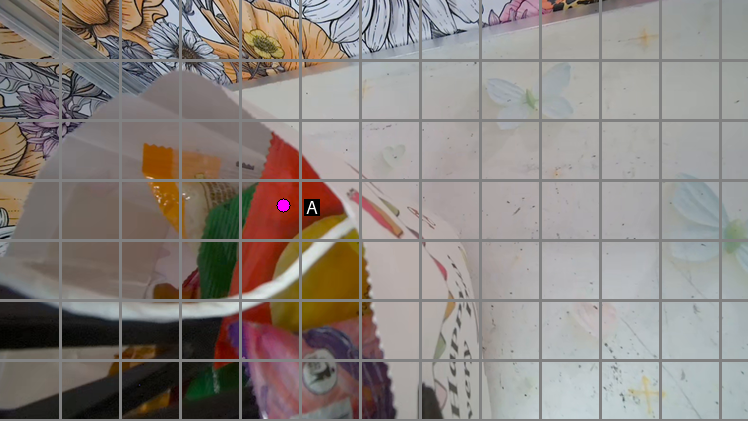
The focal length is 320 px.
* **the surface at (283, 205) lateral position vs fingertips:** Left 1.9 in
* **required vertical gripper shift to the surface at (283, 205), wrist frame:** Up 1.5 in
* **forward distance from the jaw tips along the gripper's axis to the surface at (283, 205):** 2.0 in
